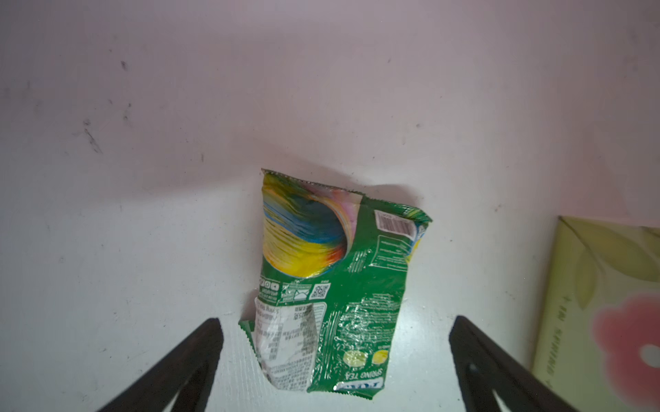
Should the gripper move right or left so that it ends up farther from the barcode label at (390, 224)? Return JSON.
Answer:
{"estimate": "left"}
Judging by the camera view, is the packet at (340, 239) farther away than 11 centimeters from the gripper's fingertips, straight-line? Return JSON.
Answer:
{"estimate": false}
With a forward move of 6 centimeters, do the fingertips end up beyond where they'd be level with the barcode label at (390, 224)? Return JSON.
Answer:
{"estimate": false}
